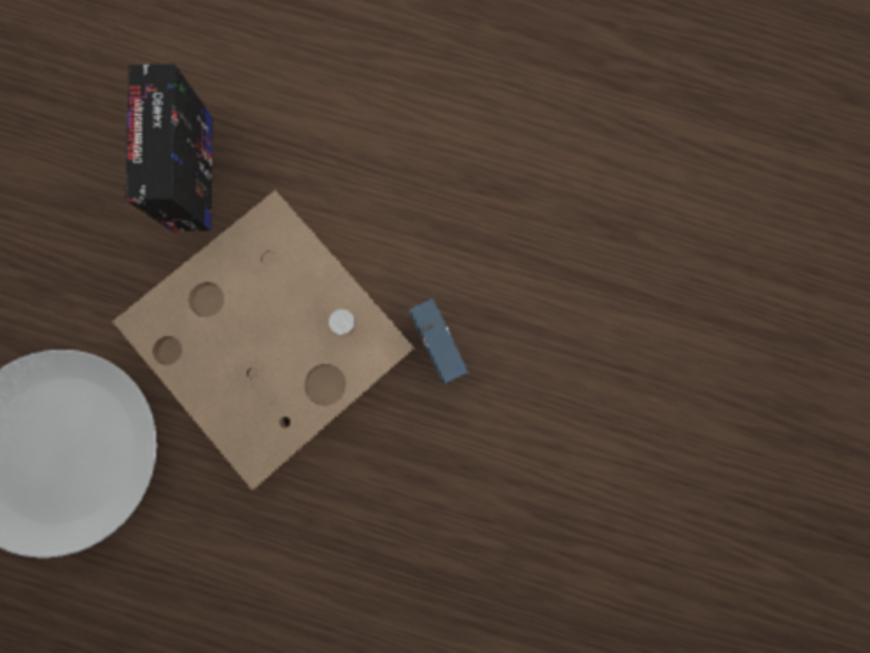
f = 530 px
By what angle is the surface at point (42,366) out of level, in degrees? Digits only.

24

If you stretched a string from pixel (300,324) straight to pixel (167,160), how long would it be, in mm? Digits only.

161

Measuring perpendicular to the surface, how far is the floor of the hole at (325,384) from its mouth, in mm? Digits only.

14

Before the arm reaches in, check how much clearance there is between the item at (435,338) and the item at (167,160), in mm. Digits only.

192

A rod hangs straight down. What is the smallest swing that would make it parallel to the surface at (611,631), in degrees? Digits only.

90

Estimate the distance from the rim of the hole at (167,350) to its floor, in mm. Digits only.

12

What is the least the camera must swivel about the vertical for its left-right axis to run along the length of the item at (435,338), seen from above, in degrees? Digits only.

64

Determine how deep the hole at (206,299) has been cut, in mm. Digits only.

11

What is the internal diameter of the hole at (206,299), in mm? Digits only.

30

